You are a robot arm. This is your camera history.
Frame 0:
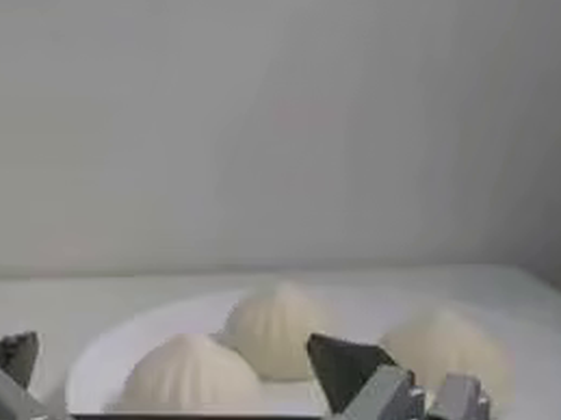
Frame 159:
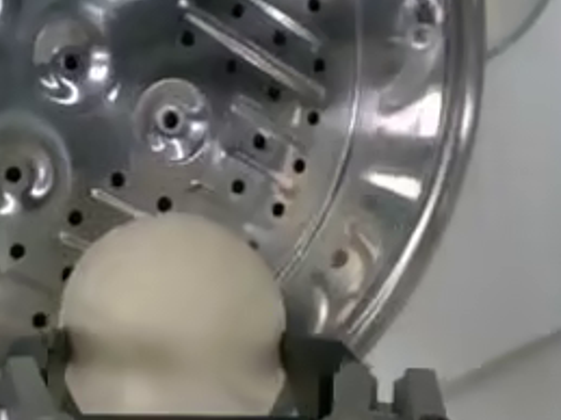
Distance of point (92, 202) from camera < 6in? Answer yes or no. no
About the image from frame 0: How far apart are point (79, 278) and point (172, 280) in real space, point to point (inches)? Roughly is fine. 4in
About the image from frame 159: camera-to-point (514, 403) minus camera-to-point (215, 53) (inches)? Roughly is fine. by 12in
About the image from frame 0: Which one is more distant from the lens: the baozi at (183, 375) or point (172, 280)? I think point (172, 280).
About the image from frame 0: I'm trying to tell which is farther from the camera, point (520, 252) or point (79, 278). I think point (520, 252).
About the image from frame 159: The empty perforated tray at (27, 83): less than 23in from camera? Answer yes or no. yes
